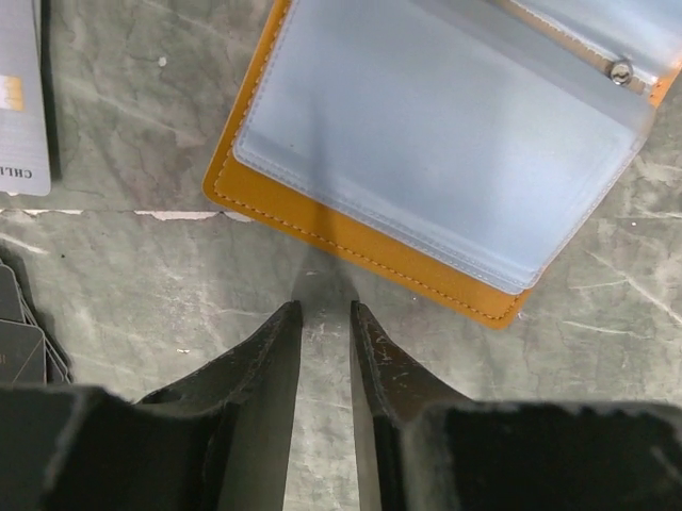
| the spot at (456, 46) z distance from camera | 11.3 centimeters |
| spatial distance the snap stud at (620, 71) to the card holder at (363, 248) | 8.1 centimeters |
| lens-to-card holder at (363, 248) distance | 13.9 centimeters |
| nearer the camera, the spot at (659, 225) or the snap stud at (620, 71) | the snap stud at (620, 71) |
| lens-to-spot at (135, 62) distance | 12.5 centimeters |
